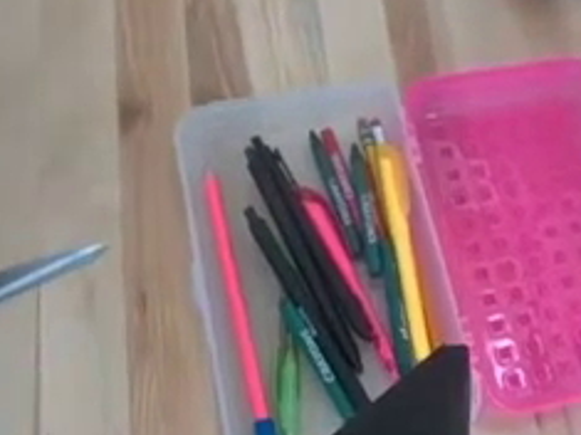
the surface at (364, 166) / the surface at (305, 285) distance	87 mm
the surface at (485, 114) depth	520 mm
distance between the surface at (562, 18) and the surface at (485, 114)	106 mm
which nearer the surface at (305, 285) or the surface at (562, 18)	the surface at (305, 285)
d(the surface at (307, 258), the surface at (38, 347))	150 mm
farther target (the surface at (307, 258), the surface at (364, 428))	the surface at (307, 258)
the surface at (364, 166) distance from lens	497 mm
